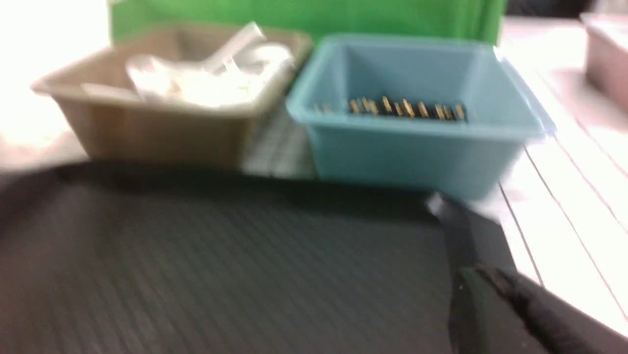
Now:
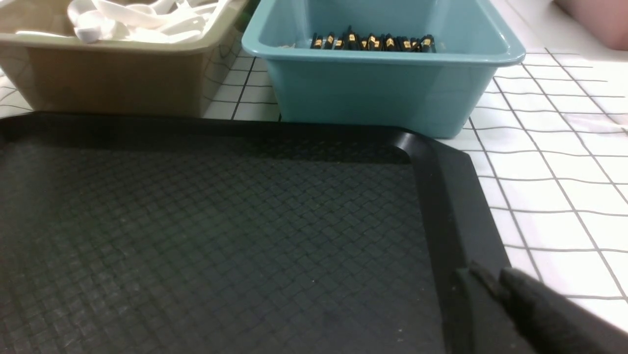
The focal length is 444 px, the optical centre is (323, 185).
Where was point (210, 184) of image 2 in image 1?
[245, 233]
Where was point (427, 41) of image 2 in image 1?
[458, 110]
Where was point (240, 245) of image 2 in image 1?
[270, 294]
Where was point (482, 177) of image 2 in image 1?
[510, 240]
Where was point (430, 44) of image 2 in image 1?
[461, 112]
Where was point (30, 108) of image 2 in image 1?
[85, 153]
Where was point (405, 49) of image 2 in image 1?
[437, 117]
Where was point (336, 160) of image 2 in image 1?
[367, 217]
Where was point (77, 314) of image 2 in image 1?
[112, 350]
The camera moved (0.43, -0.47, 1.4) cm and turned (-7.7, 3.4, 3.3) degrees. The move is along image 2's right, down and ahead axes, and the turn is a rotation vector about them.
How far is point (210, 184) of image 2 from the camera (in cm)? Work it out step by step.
Match in image 1: (245, 233)
Lens distortion: small
Corrected for the turn = (245, 233) rotated by (7.7, -3.4, -3.3) degrees = (219, 179)
Shift in x = 219 - 210 = 9 px, too small to triangulate
Depth by eye ~ 36.3 cm
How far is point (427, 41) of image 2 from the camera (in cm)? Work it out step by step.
Match in image 1: (458, 110)
Lens distortion: small
Corrected for the turn = (458, 110) rotated by (7.7, -3.4, -3.3) degrees = (427, 41)
Shift in x = 427 - 427 = 0 px, too small to triangulate
Depth by eye ~ 56.7 cm
